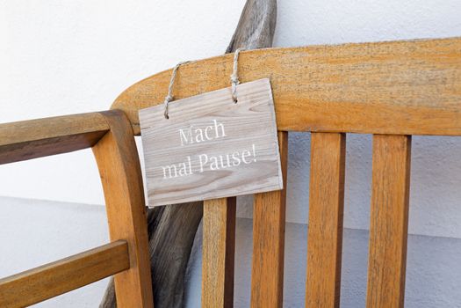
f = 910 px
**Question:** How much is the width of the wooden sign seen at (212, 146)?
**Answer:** about 19 cm

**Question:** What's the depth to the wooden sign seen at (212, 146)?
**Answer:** about 131 cm

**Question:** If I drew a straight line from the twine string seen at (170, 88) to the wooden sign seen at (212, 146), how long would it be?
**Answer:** about 11 cm

